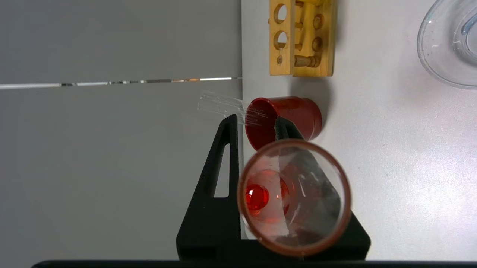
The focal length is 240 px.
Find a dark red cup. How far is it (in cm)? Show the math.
Location: (297, 109)
Opposite edges: (245, 126), (320, 112)
Size in the image = √((320 - 245)² + (126 - 112)²) = 76 px
True size ≈ 11.3 cm
Depth = focal length · true size / size in the image = 240 · 11.3 / 76 = 35.7 cm
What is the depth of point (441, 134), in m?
0.246
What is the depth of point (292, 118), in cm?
32.3
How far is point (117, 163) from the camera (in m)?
0.414
